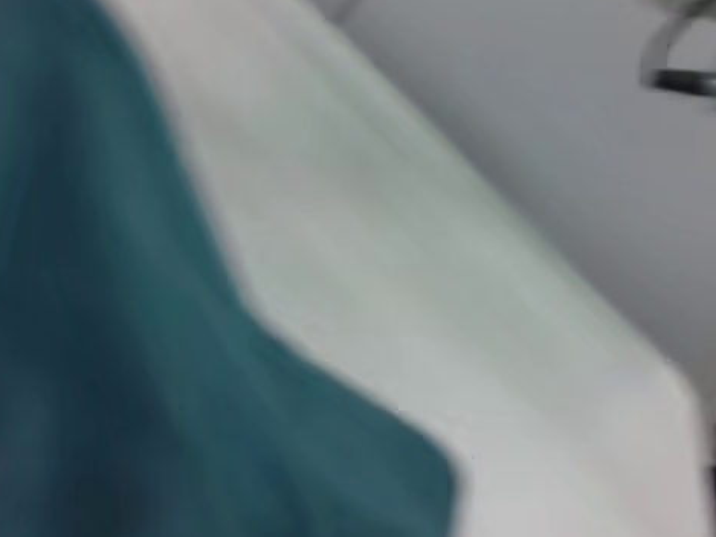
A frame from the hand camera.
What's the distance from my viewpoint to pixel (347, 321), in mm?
387 millimeters

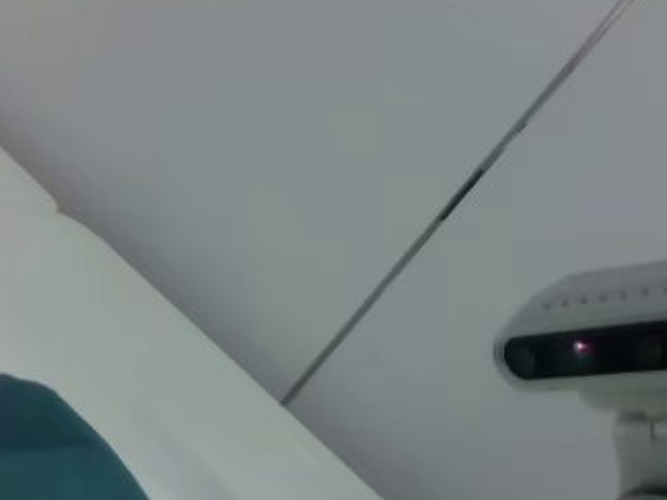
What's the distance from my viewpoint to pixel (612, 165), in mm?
823 millimeters

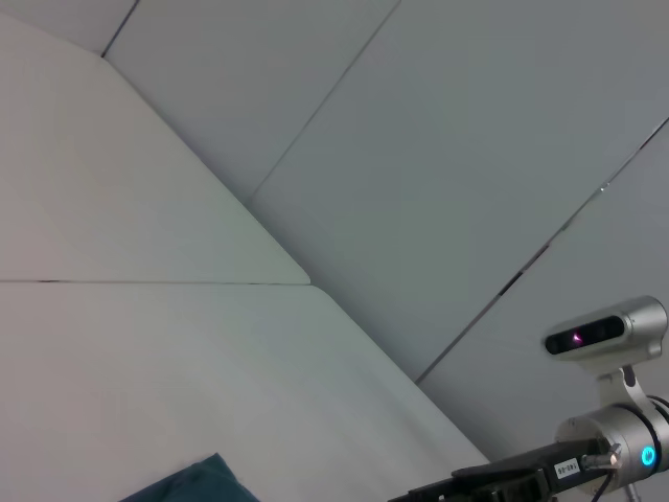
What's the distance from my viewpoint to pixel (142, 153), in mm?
882 millimeters

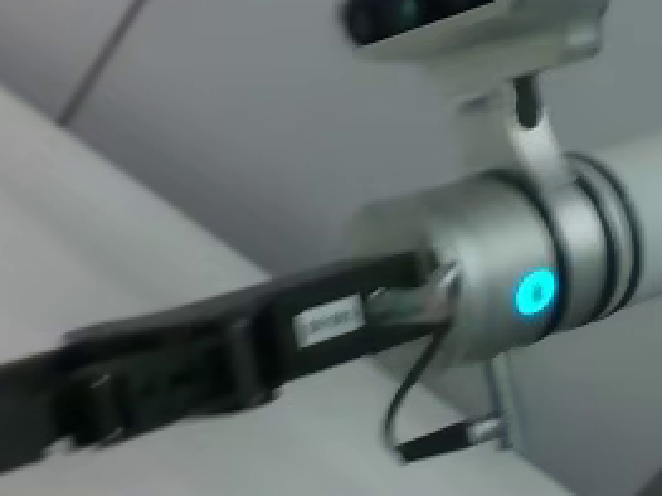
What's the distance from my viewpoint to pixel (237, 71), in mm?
816 millimeters

